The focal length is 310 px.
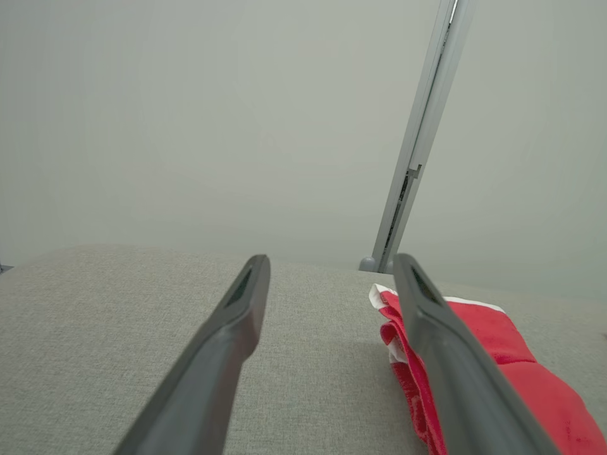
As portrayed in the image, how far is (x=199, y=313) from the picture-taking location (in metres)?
0.327

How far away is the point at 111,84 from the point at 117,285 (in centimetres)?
57.7

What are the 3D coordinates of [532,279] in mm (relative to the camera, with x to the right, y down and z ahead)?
(718, 163, 884)

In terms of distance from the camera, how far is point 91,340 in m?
0.280

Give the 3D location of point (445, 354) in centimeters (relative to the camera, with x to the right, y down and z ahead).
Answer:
(3.2, 2.9, 6.5)

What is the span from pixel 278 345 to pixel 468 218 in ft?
2.398

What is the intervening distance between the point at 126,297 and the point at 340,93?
0.613 meters

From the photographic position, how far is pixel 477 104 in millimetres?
722

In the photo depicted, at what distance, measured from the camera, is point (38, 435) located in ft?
0.651

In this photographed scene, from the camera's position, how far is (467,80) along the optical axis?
0.703 metres

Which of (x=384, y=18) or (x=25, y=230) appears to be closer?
(x=384, y=18)

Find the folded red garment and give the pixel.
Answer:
(542, 396)

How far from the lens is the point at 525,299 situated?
468 mm

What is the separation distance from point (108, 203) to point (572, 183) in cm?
125.2

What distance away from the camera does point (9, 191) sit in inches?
32.45

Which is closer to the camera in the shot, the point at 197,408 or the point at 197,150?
the point at 197,408

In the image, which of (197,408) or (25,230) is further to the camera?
(25,230)

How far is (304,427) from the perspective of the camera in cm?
21.7
